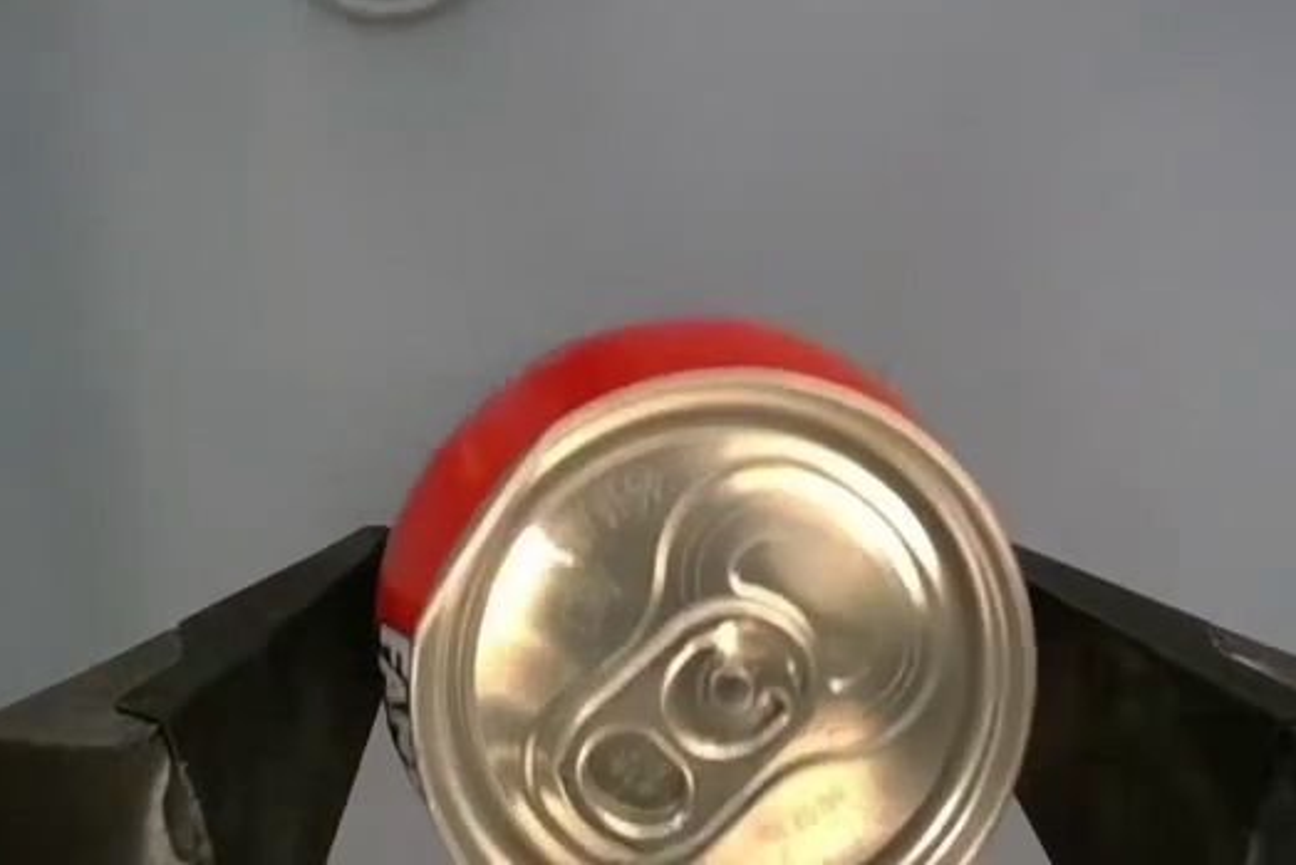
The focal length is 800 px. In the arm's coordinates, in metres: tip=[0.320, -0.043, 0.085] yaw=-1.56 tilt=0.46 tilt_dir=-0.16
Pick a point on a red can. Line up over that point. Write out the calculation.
Red can: pixel (697, 630)
Where the gripper would land: (666, 567)
Gap right in the image ≈ -0.002 m
Gap up in the image ≈ -0.004 m
Image right, in the arm's axes = (cos(yaw), sin(yaw)) = (cos(-1.56), sin(-1.56)) = (0.011, -1.000)
Image up, in the arm's axes = (-sin(yaw), cos(yaw)) = (1.000, 0.011)
Move = gap right · image right + gap up · image up = -0.002 · (0.011, -1.000) + (-0.004) · (1.000, 0.011) = (-0.004, 0.002) m
Target = tip + move = (0.320, -0.043) + (-0.004, 0.002) = (0.316, -0.041) m
Distance to move = √((-0.004)² + 0.002²) = 0.004 m
Already lined up (within 0.02 m)? 0.004 < 0.02, so yes
